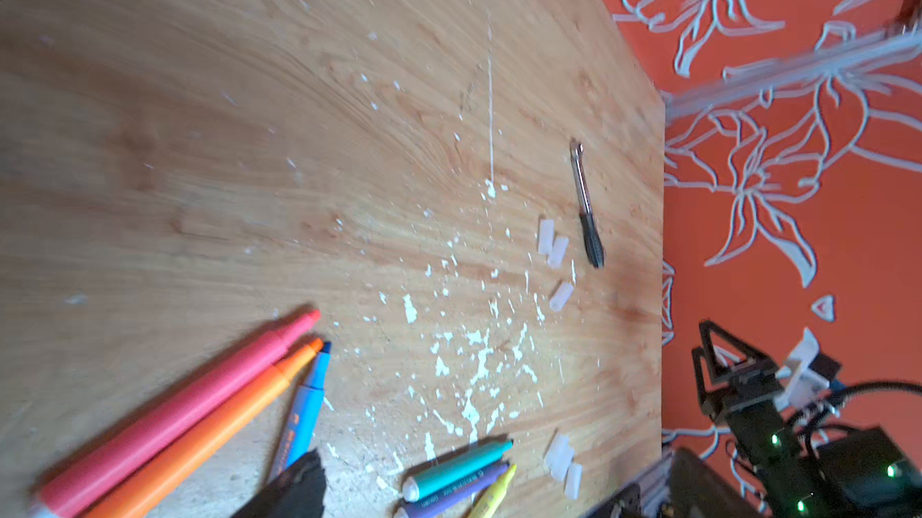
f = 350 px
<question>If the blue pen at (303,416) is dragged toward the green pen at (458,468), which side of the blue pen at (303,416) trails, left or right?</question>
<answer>left</answer>
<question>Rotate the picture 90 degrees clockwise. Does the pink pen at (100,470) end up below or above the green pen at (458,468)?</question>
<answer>above</answer>
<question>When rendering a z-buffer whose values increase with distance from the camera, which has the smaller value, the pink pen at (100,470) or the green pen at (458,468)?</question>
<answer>the pink pen</answer>
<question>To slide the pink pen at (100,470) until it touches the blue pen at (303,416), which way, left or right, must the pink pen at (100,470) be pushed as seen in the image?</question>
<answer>right</answer>
